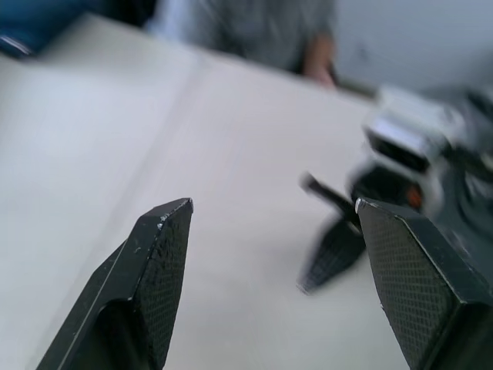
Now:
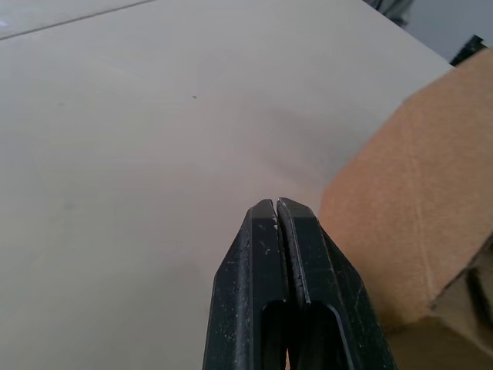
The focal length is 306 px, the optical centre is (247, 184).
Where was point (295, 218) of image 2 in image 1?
on the gripper
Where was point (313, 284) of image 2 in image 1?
on the gripper
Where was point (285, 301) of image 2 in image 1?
on the gripper
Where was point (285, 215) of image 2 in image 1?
on the gripper
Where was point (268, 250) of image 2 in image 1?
on the gripper
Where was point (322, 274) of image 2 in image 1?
on the gripper
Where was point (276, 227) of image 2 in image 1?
on the gripper
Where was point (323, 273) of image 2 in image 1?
on the gripper
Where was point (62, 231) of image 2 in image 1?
out of view
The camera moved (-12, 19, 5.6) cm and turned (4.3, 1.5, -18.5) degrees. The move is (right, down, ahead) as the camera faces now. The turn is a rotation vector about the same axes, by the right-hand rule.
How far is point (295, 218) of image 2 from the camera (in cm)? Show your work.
Match in image 1: it moves with the camera, so can't triangulate
Estimated depth ≈ 7.5 cm
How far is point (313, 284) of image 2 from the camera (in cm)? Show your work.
Match in image 1: it moves with the camera, so can't triangulate
Estimated depth ≈ 5.9 cm
